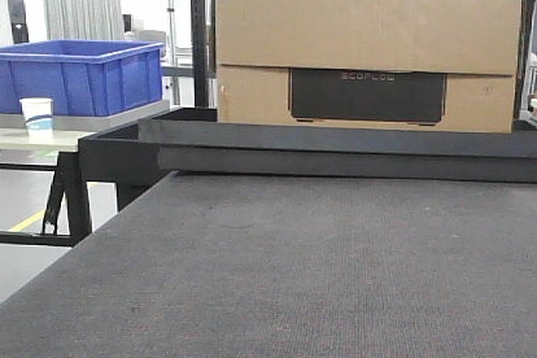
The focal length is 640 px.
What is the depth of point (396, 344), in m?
0.484
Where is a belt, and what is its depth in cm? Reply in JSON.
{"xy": [461, 305], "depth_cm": 55.2}
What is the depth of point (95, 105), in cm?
145.5
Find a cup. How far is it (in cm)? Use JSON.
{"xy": [35, 113], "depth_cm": 137.3}
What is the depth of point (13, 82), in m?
1.437
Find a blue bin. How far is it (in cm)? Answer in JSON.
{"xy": [69, 77], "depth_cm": 143.2}
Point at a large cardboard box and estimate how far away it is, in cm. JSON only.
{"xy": [367, 56], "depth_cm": 94.1}
